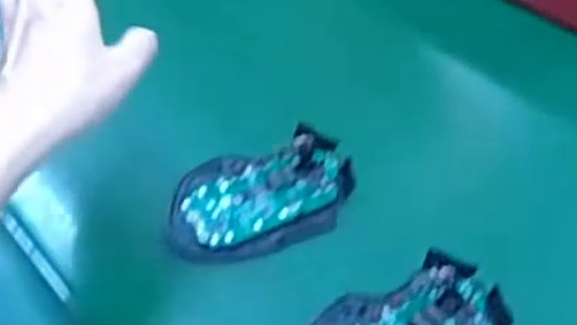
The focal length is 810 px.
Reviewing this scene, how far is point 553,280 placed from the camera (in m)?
0.597

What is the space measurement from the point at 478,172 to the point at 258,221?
0.702 ft

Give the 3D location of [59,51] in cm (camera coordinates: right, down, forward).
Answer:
(-10.9, -5.3, 37.7)

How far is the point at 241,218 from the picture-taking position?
480 mm

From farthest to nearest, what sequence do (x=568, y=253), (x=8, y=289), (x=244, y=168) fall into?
(x=568, y=253) → (x=244, y=168) → (x=8, y=289)

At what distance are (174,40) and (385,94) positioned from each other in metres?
0.170

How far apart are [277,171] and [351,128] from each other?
160 mm

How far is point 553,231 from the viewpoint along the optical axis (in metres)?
0.599

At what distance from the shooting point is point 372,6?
0.651 metres

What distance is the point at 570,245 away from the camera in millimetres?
592

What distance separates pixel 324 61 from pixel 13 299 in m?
0.312

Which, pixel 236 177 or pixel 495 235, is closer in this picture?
pixel 236 177

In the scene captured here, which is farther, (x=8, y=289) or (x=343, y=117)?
(x=343, y=117)

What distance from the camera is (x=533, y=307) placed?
0.603 metres

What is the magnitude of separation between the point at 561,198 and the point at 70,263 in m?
0.345

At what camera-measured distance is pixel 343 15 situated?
0.653 meters

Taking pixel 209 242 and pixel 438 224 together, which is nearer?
pixel 209 242

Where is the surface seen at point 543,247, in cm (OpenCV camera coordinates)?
(18.0, 6.1, 60.2)

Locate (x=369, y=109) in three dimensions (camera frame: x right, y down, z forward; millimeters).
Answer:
(62, -41, 644)

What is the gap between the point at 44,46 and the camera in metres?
0.378

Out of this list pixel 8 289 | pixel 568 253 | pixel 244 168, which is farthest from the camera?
pixel 568 253

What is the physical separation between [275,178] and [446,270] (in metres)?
0.114

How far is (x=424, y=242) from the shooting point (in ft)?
2.070
